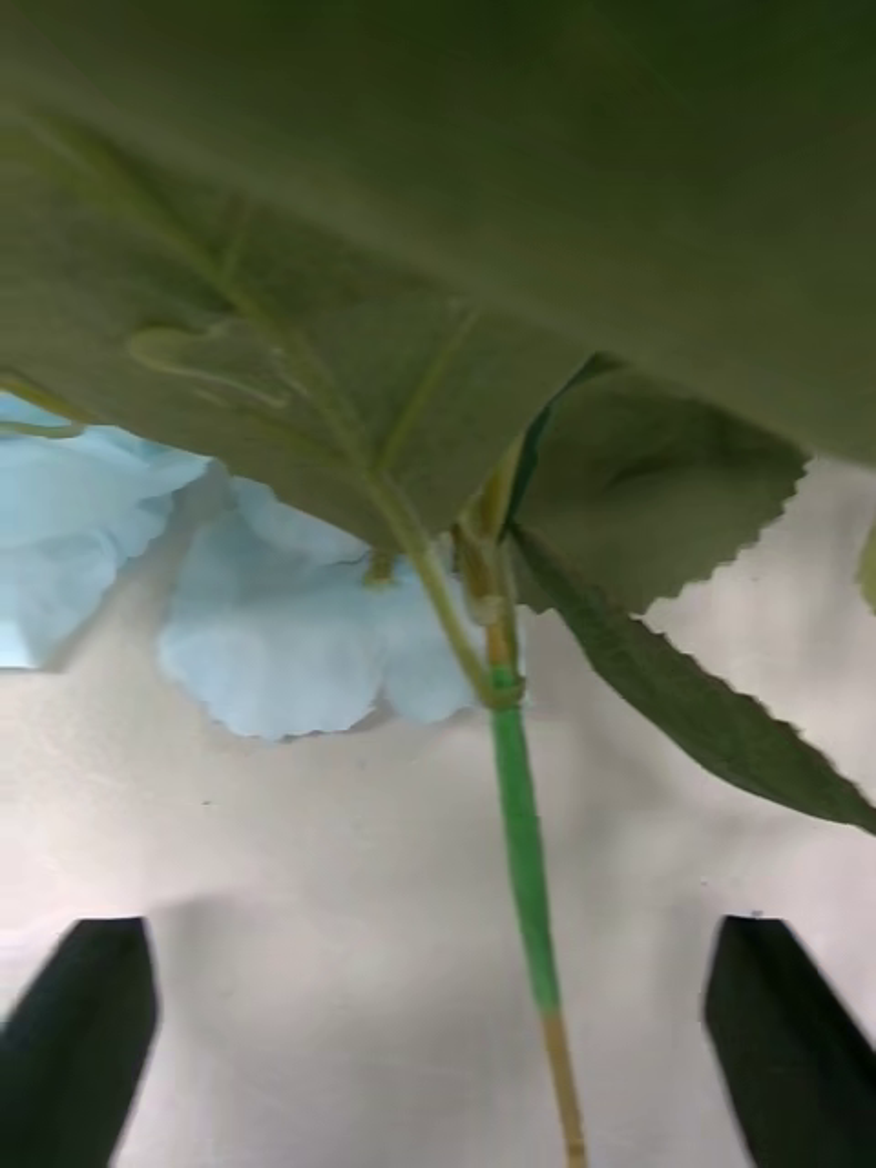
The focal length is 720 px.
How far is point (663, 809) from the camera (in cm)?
13.4
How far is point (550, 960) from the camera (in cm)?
12.9
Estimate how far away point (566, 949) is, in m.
0.130
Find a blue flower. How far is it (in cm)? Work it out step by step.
Location: (265, 617)
Endpoints: (182, 573), (450, 714)
Size in the image = √((450 − 182)² + (714 − 573)²) = 303 px
Real size ≈ 5.2 cm
Depth = focal length × real size ÷ size in the image = 720 × 5.2 ÷ 303 = 12.4 cm
